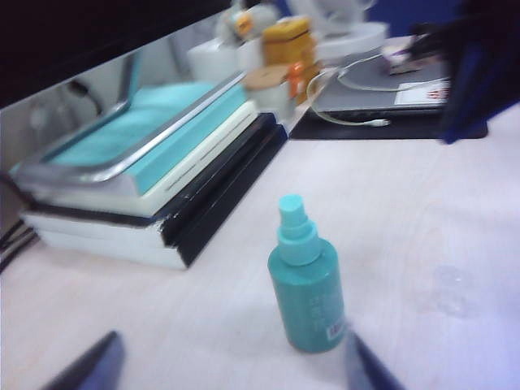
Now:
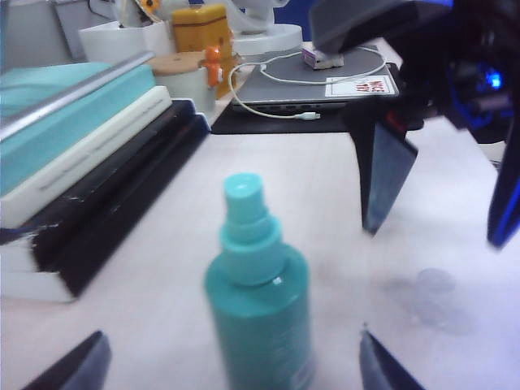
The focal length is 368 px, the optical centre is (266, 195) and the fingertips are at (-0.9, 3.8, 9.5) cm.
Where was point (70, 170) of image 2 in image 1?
[183, 175]
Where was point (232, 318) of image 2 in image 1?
[284, 286]
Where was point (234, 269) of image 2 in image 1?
[286, 255]
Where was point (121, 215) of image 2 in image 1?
[218, 208]
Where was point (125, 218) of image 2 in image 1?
[221, 210]
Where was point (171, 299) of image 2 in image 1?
[251, 272]
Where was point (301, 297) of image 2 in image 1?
[331, 275]
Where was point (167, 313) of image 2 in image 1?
[248, 281]
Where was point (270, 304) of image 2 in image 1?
[309, 278]
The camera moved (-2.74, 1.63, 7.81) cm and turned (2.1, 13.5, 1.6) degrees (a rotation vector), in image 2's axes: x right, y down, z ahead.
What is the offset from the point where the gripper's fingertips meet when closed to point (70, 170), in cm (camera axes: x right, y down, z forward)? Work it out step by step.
Match in image 1: (183, 175)
Lens distortion: small
Corrected for the turn = (183, 175) rotated by (-2.1, -13.5, -1.6) degrees = (85, 191)
Shift in y = 191 - 170 = 21 px
Pixels from centre = 191 - 195 = -4 px
Depth = (focal length × move down - pixels from centre × move ahead) / shift = (368 × 1.63 - (-4) × 7.81) / 21 = (599.84 - (-31.24)) / 21 = 631.08 / 21 = 30.1 cm
Right of the camera = (x - centre x) × depth / focal length = (70 - 266) × 30.1 / 368 = -16.0 cm
Down from the camera = (y - centre y) × depth / focal length = (170 - 195) × 30.1 / 368 = -2.0 cm
From the fingertips = (right, down, depth) - fingertips = (-16.0, -2.0, 30.1) - (-0.9, 3.8, 9.5) = (-15.1, -5.8, 20.6) cm
If I closed now, would that point be between the fingertips? no
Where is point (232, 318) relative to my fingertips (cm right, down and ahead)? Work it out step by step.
Match in image 1: (284, 286)
Lens distortion: small
Corrected for the turn = (284, 286) rotated by (-2.1, -13.5, -1.6) degrees = (199, 303)
Shift in x = 199 - 232 = -33 px
Pixels from centre = 199 - 266 = -67 px
Depth = (focal length × move right - pixels from centre × move ahead) / shift = (368 × (-2.74) - (-67) × 7.81) / (-33) = (-1008.32 - (-523.27)) / (-33) = -485.05 / (-33) = 14.7 cm
Right of the camera = (x - centre x) × depth / focal length = (232 - 266) × 14.7 / 368 = -1.4 cm
Down from the camera = (y - centre y) × depth / focal length = (318 - 195) × 14.7 / 368 = 4.9 cm
From the fingertips = (right, down, depth) - fingertips = (-1.4, 4.9, 14.7) - (-0.9, 3.8, 9.5) = (-0.5, 1.1, 5.2) cm
If I closed now, would that point be between the fingertips? no
